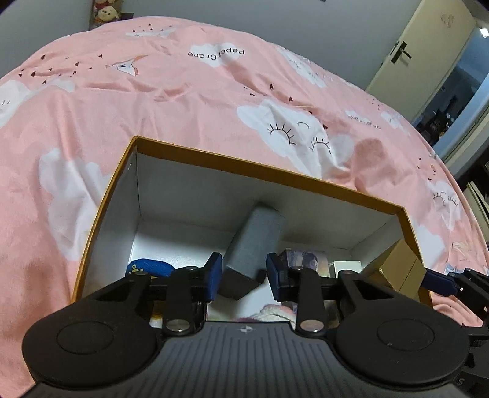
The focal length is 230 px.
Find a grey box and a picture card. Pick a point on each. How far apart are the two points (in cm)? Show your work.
Grey box: at (255, 242), depth: about 18.5 cm
Picture card: at (306, 259), depth: about 25.3 cm
Difference across the image: about 7.0 cm
Depth difference = 25.3 - 18.5 = 6.8 cm
Distance = sqrt(difference across the image^2 + depth difference^2) = sqrt(7.0^2 + 6.8^2) = 9.8 cm
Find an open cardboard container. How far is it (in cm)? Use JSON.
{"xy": [244, 165], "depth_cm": 17.8}
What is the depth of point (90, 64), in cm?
36.1
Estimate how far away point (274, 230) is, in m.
0.20
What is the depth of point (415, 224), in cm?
30.0
